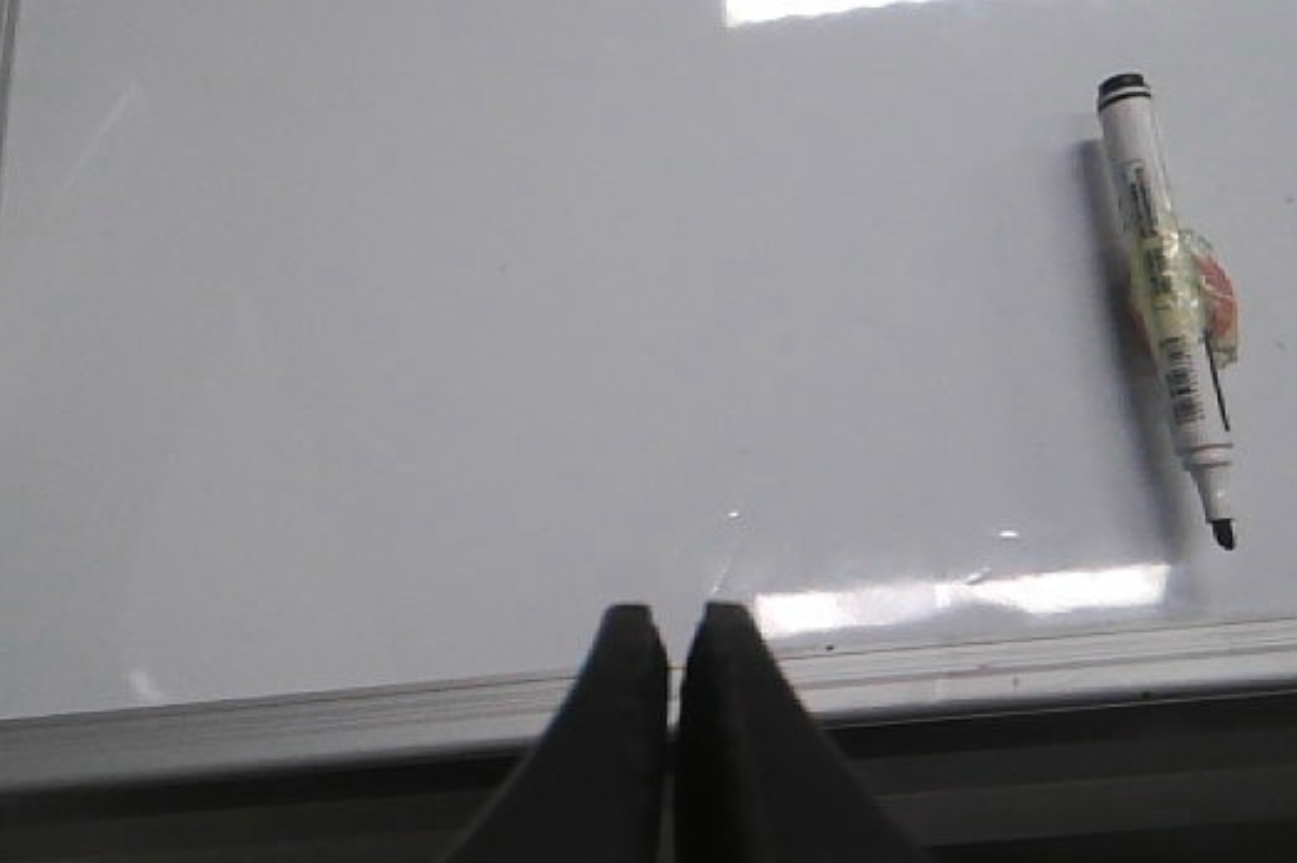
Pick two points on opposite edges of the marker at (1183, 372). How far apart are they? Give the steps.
Real size ≈ 13.5 cm
Edge pixels: (1123, 76), (1218, 540)
Apparent size = sqrt((1218 - 1123)^2 + (540 - 76)^2) = 474 px
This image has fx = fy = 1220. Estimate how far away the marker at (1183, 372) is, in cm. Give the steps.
Distance = focal length * real size / apparent size = 1220 * 13.5 / 474 = 34.7 cm
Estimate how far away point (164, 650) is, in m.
0.341
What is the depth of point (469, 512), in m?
0.350
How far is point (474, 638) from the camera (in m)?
0.339
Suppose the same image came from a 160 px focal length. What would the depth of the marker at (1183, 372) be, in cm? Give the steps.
Distance = focal length * real size / apparent size = 160 * 13.5 / 474 = 4.6 cm
